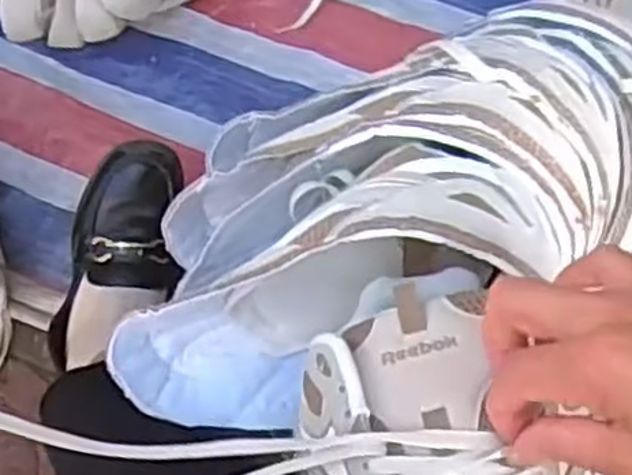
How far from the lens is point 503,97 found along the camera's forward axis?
474 mm

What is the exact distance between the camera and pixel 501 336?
364 mm

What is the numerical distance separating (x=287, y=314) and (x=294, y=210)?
0.06 meters

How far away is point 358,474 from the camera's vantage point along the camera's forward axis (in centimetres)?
39.4

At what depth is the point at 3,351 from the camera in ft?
2.75

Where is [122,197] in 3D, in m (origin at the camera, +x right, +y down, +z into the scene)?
(-0.165, -0.034, 0.762)

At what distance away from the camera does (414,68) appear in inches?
19.63

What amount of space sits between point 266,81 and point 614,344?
66.4cm

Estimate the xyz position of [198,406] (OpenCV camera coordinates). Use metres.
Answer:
(-0.070, 0.100, 0.526)

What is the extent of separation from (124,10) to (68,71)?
0.360ft

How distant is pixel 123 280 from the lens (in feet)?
2.54

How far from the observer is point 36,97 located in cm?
92.8

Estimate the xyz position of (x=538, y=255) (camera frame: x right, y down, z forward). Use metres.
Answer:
(0.106, 0.009, 0.438)

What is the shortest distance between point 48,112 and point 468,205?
613 millimetres

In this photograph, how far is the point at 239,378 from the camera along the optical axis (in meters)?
0.54

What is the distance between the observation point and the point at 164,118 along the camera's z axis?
35.12 inches
